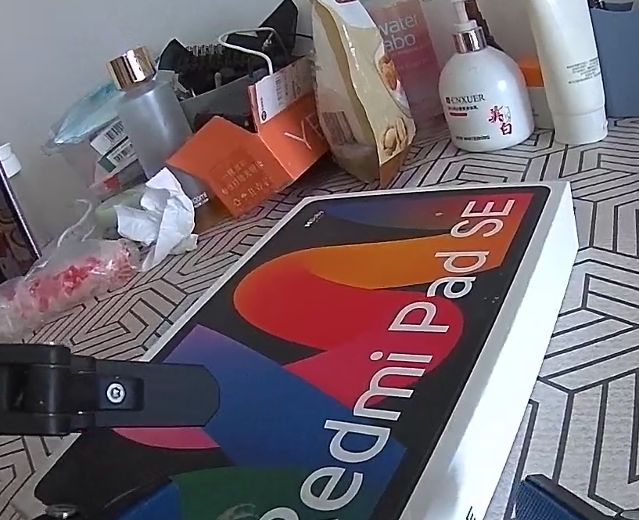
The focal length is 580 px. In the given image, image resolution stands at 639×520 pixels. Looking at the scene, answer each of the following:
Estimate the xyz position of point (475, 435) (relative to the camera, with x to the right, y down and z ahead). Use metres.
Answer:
(0.051, 0.056, 0.178)

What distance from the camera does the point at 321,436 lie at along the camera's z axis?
192mm

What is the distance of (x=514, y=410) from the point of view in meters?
0.209

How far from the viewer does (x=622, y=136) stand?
1.450 feet

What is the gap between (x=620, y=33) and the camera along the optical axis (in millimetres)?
433

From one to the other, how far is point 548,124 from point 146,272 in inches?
15.32

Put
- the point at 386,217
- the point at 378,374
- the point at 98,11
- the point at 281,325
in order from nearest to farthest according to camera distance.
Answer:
1. the point at 378,374
2. the point at 281,325
3. the point at 386,217
4. the point at 98,11

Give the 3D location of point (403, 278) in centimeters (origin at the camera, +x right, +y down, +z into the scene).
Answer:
(3.8, 0.8, 26.5)

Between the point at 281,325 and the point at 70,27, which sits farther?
the point at 70,27

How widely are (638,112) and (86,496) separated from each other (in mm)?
520

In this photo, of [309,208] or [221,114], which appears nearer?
[309,208]

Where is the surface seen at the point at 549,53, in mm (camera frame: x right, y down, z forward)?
(180, -172, 425)

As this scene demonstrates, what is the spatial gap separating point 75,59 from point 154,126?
1.383ft

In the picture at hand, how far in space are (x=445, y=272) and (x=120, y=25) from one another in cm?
69.5

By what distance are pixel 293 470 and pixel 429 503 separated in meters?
0.050

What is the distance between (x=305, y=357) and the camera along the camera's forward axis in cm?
23.7

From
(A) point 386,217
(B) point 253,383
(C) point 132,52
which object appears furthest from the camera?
(C) point 132,52

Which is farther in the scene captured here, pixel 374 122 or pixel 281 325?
pixel 374 122

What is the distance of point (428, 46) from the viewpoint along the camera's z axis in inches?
21.54

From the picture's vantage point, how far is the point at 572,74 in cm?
42.5

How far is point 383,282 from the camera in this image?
0.881 feet

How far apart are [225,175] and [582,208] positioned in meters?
0.309

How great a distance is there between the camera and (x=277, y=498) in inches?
6.82
